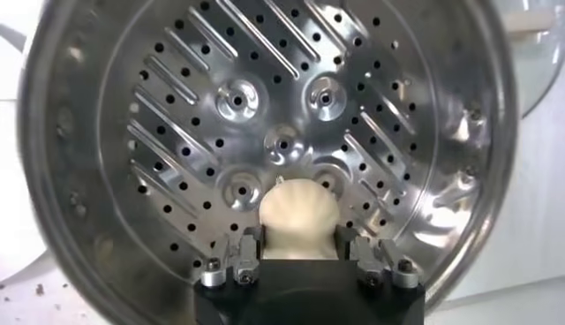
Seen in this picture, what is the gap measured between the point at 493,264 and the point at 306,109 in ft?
1.51

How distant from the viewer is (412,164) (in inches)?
10.33

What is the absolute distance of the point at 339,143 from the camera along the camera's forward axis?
0.815 ft

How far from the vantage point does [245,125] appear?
0.23 meters

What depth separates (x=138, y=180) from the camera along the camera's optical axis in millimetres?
221

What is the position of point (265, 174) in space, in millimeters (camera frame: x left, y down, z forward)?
(17, 9, 240)

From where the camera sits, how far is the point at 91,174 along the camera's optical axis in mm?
193

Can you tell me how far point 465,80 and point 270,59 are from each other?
152mm

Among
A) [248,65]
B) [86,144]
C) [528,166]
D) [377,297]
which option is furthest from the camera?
[528,166]

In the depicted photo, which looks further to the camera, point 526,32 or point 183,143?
point 526,32

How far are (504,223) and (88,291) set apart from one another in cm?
56.2

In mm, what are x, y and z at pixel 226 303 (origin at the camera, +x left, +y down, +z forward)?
(27, 63, 130)

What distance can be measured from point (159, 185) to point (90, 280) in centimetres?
7.9

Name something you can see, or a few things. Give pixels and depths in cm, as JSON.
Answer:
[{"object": "perforated tray", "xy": [177, 124], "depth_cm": 22.1}]

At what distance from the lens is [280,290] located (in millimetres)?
139

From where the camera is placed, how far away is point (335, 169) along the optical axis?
9.89 inches

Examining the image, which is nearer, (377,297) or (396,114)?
(377,297)

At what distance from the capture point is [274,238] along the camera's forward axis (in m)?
0.21
